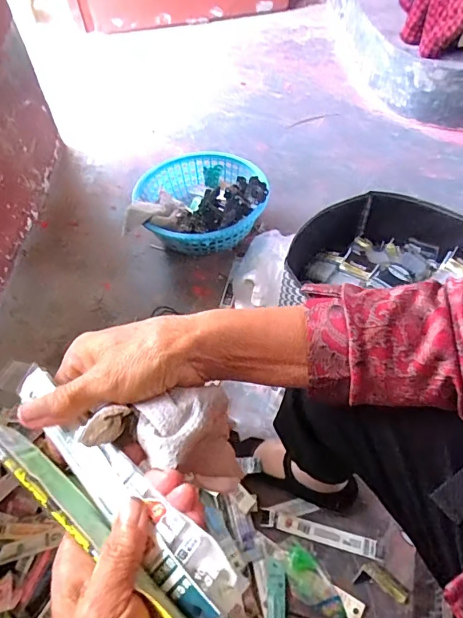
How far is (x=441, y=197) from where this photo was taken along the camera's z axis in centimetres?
122.7

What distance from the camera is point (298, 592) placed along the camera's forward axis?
0.62m

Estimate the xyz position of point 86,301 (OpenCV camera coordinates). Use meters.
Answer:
(-0.346, -0.018, 1.045)

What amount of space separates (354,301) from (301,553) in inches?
19.90

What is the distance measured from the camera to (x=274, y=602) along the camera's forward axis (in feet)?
2.05

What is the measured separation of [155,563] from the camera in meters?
0.24

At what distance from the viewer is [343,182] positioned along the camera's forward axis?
1.27 m

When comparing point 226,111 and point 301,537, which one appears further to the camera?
point 226,111

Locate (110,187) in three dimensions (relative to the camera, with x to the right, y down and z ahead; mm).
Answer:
(-365, -365, 1318)

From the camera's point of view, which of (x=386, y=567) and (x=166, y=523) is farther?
(x=386, y=567)

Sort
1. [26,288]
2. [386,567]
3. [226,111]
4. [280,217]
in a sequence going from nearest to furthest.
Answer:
1. [386,567]
2. [26,288]
3. [280,217]
4. [226,111]

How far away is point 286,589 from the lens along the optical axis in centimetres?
63.7

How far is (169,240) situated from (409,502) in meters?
0.77

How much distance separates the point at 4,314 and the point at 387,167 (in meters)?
1.11

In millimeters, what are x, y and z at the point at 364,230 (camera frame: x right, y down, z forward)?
(295, -173, 975)

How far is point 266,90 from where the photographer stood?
164.0cm

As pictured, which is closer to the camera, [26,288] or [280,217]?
[26,288]

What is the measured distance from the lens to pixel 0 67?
1.08 metres

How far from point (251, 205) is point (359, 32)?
3.419ft

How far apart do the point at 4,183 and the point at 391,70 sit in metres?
1.22

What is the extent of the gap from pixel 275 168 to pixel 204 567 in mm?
1229

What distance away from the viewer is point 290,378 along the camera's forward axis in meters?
0.31

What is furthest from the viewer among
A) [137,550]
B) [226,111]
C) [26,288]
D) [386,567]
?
[226,111]
